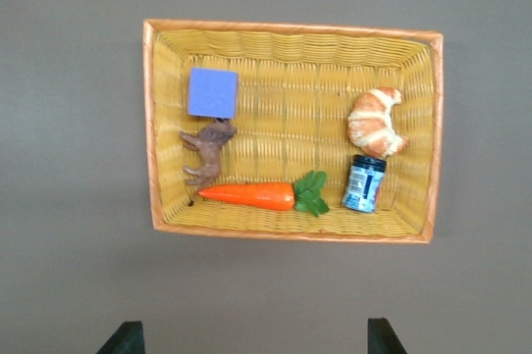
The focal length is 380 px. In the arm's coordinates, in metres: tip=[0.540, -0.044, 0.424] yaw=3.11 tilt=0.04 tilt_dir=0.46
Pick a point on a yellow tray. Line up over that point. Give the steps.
Yellow tray: pixel (291, 229)
Spot straight below the gripper: (281, 192)
Gap right in the picture ≈ 0.014 m
Gap up in the picture ≈ -0.051 m
Picture right, in the arm's axes = (cos(yaw), sin(yaw)) = (cos(3.11), sin(3.11)) = (-1.000, 0.032)
Picture up, in the arm's axes = (-sin(yaw), cos(yaw)) = (-0.032, -1.000)
Move = gap right × picture right + gap up × picture up = 0.014 × (-1.000, 0.032) + (-0.051) × (-0.032, -1.000) = (-0.012, 0.051) m
New position = tip + move = (0.540, -0.044) + (-0.012, 0.051) = (0.528, 0.007) m
Distance to move = √((-0.012)² + 0.051²) = 0.052 m
Lined up before moving (within 0.02 m)? 0.052 ≥ 0.02, so no
